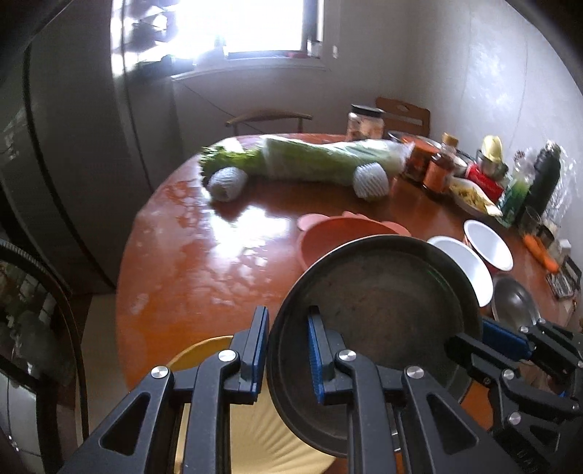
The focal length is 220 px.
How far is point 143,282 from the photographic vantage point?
0.243m

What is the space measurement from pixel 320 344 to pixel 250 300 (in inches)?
6.25

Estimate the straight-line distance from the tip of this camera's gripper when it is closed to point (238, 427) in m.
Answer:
0.121

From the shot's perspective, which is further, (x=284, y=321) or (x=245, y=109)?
(x=245, y=109)

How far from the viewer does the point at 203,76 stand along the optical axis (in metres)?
0.875

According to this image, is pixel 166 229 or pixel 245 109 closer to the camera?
pixel 166 229

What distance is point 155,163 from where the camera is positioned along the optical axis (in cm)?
77.4

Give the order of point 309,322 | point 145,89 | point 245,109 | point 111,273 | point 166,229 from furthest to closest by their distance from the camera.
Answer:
point 245,109 → point 111,273 → point 145,89 → point 166,229 → point 309,322

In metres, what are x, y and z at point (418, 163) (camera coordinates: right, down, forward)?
(0.296, -0.208, 0.417)

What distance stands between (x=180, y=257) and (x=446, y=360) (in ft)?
1.014

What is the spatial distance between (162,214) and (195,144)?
1.058 metres

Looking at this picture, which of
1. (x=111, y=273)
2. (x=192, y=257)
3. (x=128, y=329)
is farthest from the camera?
(x=111, y=273)

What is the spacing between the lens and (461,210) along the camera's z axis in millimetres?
400

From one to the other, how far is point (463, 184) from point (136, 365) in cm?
74.8

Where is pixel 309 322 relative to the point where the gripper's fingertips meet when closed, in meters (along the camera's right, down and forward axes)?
(0.010, -0.001, -0.023)

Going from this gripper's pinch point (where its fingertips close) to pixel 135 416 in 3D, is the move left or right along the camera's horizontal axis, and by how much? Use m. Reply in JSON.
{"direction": "left", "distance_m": 0.051}

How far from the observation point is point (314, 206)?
14.24 inches

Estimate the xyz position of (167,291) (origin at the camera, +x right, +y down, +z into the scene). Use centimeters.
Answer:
(-14.7, 4.4, 23.8)

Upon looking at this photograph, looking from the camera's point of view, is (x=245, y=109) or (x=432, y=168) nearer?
(x=432, y=168)

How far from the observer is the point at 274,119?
1098 millimetres

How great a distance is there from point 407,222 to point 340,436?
348 mm

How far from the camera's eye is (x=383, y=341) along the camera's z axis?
0.129 meters

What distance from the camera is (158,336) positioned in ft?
0.647

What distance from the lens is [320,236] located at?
0.285 meters

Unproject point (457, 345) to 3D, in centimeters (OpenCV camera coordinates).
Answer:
(10.1, 5.5, 9.8)

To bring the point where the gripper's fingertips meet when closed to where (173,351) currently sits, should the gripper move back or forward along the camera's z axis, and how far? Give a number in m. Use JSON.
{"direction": "forward", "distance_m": 0.058}

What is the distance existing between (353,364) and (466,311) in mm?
102
